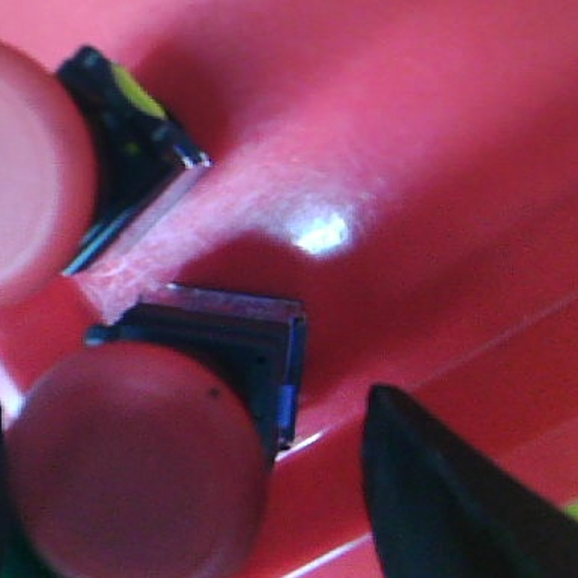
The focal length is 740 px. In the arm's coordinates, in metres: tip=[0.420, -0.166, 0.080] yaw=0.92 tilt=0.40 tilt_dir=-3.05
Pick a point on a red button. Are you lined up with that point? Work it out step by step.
Red button: at (136, 453)
Where the gripper would land: (199, 450)
Gap right in the picture ≈ -0.003 m
Gap up in the picture ≈ 0.005 m
Picture right, in the arm's axes = (cos(yaw), sin(yaw)) = (cos(0.92), sin(0.92)) = (0.606, 0.796)
Picture up, in the arm's axes = (-sin(yaw), cos(yaw)) = (-0.796, 0.606)
Move = gap right × picture right + gap up × picture up = -0.003 × (0.606, 0.796) + 0.005 × (-0.796, 0.606) = (-0.006, 0.001) m
New position = tip + move = (0.420, -0.166) + (-0.006, 0.001) = (0.414, -0.165) m
Distance to move = √((-0.006)² + 0.001²) = 0.006 m
Lined up (within 0.02 m)? 0.006 < 0.02, so yes
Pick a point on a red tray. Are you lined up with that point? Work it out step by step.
Red tray: at (420, 91)
Where the gripper would land: (199, 450)
Gap right in the picture ≈ 0.034 m
Gap up in the picture ≈ 0.061 m
Picture right, in the arm's axes = (cos(yaw), sin(yaw)) = (cos(0.92), sin(0.92)) = (0.606, 0.796)
Picture up, in the arm's axes = (-sin(yaw), cos(yaw)) = (-0.796, 0.606)
Move = gap right × picture right + gap up × picture up = 0.034 × (0.606, 0.796) + 0.061 × (-0.796, 0.606) = (-0.028, 0.064) m
New position = tip + move = (0.420, -0.166) + (-0.028, 0.064) = (0.392, -0.102) m
Distance to move = √((-0.028)² + 0.064²) = 0.070 m
Lined up (within 0.02 m)? 0.070 ≥ 0.02, so no
